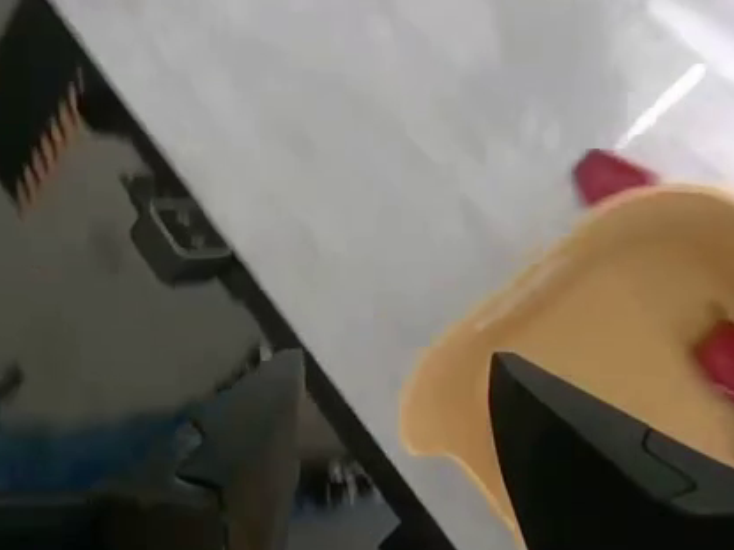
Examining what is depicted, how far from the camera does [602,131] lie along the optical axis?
270mm

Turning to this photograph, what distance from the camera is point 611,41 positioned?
267mm

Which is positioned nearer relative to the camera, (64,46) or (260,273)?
(260,273)

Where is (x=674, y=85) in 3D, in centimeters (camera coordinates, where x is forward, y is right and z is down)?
(25.6, 13.5, -8.3)

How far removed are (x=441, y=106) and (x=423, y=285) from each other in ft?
0.31

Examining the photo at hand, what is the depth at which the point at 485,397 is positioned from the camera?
0.941 ft

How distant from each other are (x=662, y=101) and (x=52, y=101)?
44.2 cm

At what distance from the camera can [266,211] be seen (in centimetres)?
35.3

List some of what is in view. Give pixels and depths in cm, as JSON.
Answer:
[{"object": "pale yellow basket", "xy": [611, 333], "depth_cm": 26.9}]

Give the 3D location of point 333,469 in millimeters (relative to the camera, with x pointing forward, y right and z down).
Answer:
(340, -20, 115)

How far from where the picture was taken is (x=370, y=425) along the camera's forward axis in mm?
324

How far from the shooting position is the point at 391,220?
1.040 ft

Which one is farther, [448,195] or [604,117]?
[448,195]

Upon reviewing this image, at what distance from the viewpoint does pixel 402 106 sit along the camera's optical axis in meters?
0.31

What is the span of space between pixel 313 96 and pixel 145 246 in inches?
5.27

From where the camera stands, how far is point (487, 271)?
29.5 centimetres

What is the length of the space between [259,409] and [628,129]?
24.5 cm

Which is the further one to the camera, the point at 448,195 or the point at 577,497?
the point at 448,195
